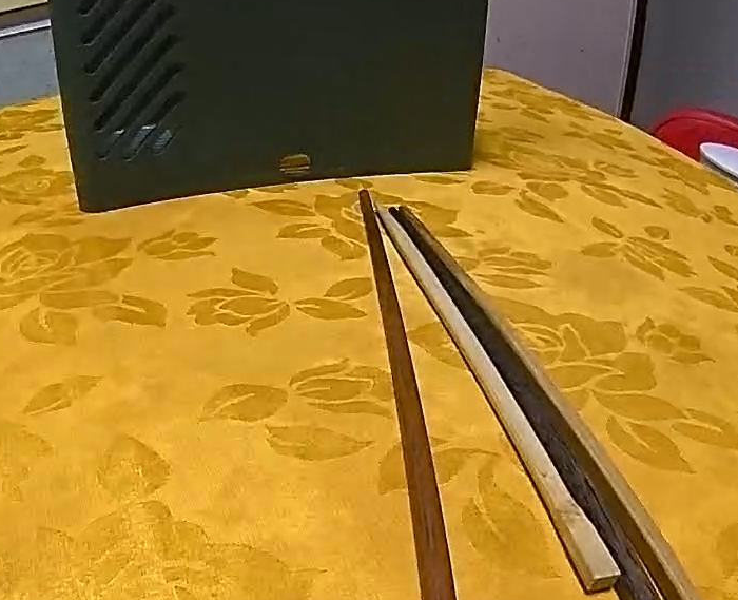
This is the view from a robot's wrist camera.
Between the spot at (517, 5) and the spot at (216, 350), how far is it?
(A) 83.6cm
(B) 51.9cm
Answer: A
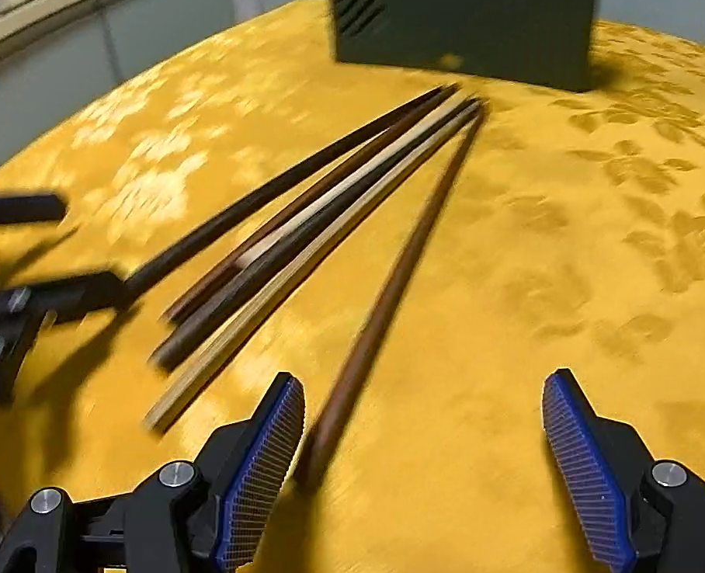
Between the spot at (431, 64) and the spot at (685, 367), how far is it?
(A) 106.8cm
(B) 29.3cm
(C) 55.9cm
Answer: B
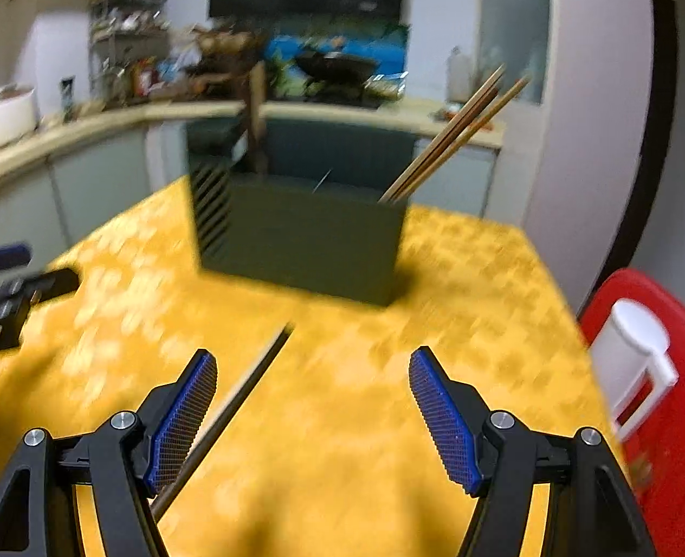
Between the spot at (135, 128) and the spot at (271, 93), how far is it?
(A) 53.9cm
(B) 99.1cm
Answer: A
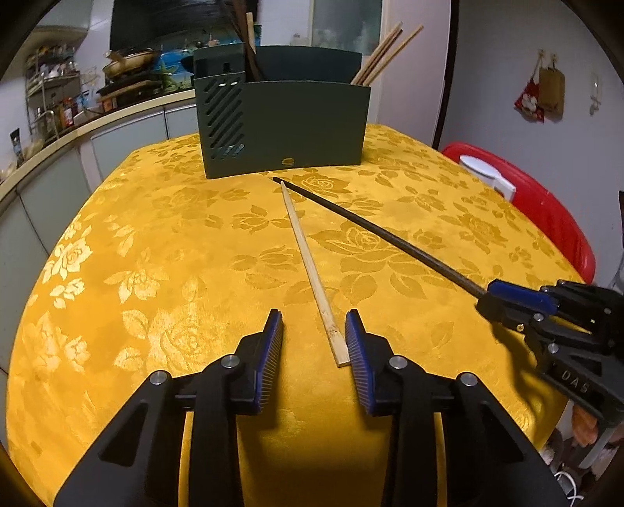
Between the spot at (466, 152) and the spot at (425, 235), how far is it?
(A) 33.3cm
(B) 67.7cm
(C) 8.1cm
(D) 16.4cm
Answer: B
